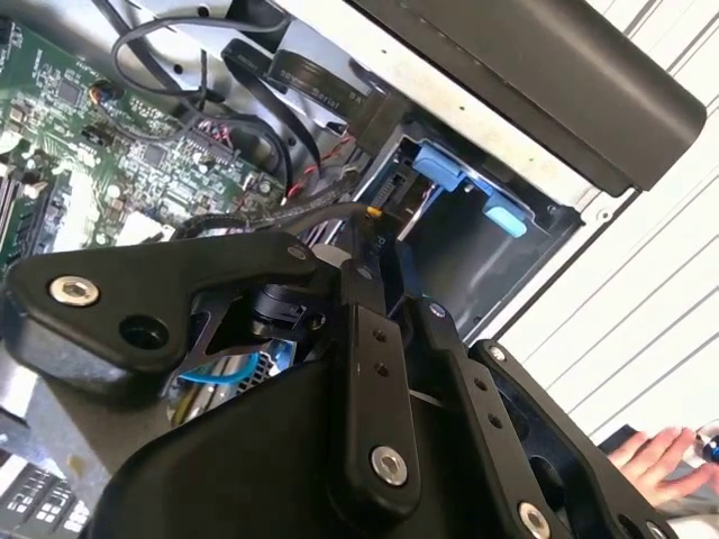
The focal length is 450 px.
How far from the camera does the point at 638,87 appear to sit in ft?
0.435

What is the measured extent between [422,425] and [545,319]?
0.312 meters

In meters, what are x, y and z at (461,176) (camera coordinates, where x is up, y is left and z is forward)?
(0.032, -0.037, 0.158)

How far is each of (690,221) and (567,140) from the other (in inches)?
10.06

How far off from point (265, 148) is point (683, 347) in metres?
0.380

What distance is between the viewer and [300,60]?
0.341 ft

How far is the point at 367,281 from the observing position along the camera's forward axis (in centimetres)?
12.1

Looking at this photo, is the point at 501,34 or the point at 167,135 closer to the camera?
the point at 501,34

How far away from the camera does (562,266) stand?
0.525 feet

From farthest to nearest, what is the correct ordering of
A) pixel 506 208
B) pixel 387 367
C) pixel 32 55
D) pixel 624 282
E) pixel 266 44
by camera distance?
pixel 624 282 > pixel 32 55 > pixel 266 44 > pixel 506 208 > pixel 387 367

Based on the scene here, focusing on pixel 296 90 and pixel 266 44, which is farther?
pixel 266 44

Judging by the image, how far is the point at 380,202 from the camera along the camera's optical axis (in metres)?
0.168

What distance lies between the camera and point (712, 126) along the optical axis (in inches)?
11.38

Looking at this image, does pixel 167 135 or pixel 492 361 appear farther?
pixel 167 135

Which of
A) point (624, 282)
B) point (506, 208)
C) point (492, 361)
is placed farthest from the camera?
point (624, 282)

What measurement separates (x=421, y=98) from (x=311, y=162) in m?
0.169

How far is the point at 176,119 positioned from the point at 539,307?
303 millimetres

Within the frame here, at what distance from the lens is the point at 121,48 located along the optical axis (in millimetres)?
276

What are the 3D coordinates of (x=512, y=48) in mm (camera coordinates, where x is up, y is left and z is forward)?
(62, -44, 126)

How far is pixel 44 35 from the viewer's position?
272 millimetres

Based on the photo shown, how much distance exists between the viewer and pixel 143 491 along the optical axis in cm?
5.4

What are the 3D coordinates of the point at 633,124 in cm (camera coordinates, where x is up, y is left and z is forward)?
(4.4, -8.4, 13.4)

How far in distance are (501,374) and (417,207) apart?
0.254 ft
